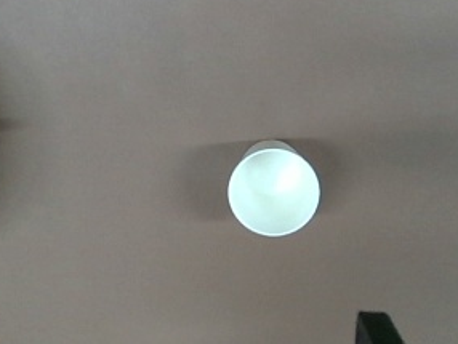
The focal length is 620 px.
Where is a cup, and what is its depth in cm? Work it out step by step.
Location: (273, 188)
Edge pixels: (242, 161), (305, 224)
Size in pixels = √((305 - 242)² + (224 - 161)²) = 89 px
Actual size ≈ 7.4 cm
Distance from the camera = focal length · actual size / size in pixels = 620 · 7.4 / 89 = 51.6 cm
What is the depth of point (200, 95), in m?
0.598
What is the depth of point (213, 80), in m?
0.595
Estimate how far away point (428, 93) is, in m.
0.591
